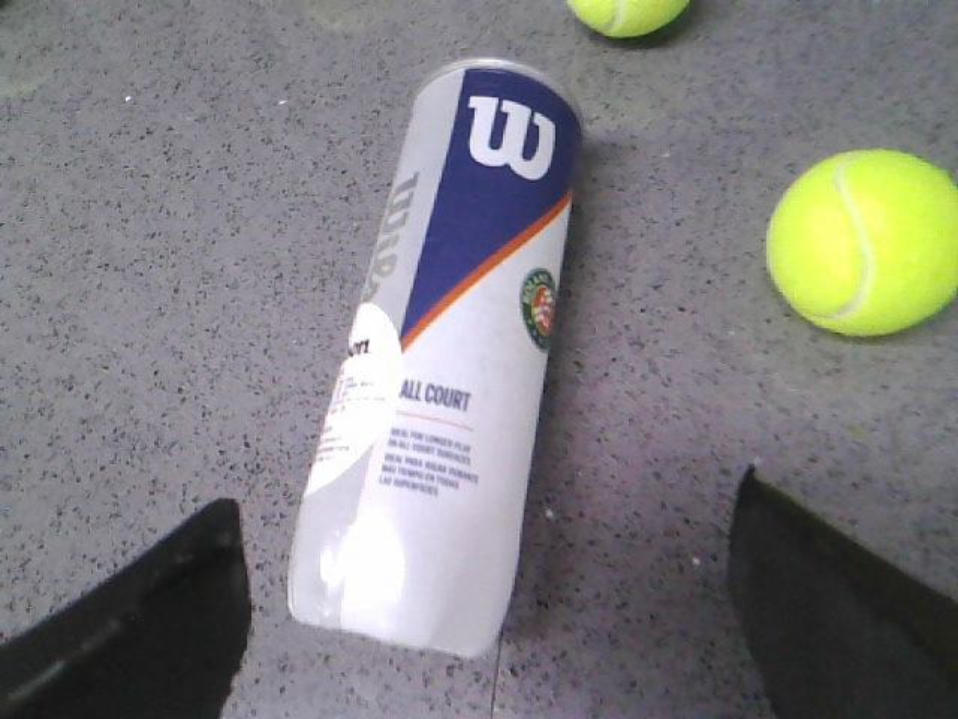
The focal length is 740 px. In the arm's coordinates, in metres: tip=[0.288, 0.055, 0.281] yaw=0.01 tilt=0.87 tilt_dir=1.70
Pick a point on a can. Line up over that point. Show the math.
Can: pixel (404, 557)
Going straight down, the gripper lands at: (560, 657)
Error right in the image ≈ -0.041 m
Error up in the image ≈ 0.021 m
Image right, in the arm's axes = (cos(yaw), sin(yaw)) = (cos(0.01), sin(0.01)) = (1.000, 0.010)
Image up, in the arm's axes = (-sin(yaw), cos(yaw)) = (-0.010, 1.000)
Move = error right × image right + error up × image up = -0.041 × (1.000, 0.010) + 0.021 × (-0.010, 1.000) = (-0.041, 0.021) m
Target = tip + move = (0.288, 0.055) + (-0.041, 0.021) = (0.247, 0.076) m
Length of the move = √((-0.041)² + 0.021²) = 0.046 m
Lined up before moving (within 0.02 m)? 0.046 ≥ 0.02, so no
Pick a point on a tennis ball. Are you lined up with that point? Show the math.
Tennis ball: pixel (862, 231)
Going straight down, the gripper lands at: (560, 657)
Error right in the image ≈ 0.112 m
Error up in the image ≈ 0.123 m
Image right, in the arm's axes = (cos(yaw), sin(yaw)) = (cos(0.01), sin(0.01)) = (1.000, 0.010)
Image up, in the arm's axes = (-sin(yaw), cos(yaw)) = (-0.010, 1.000)
Move = error right × image right + error up × image up = 0.112 × (1.000, 0.010) + 0.123 × (-0.010, 1.000) = (0.111, 0.124) m
Target = tip + move = (0.288, 0.055) + (0.111, 0.124) = (0.399, 0.179) m
Length of the move = √(0.111² + 0.124²) = 0.166 m
Lined up (within 0.02 m)? 0.166 ≥ 0.02, so no
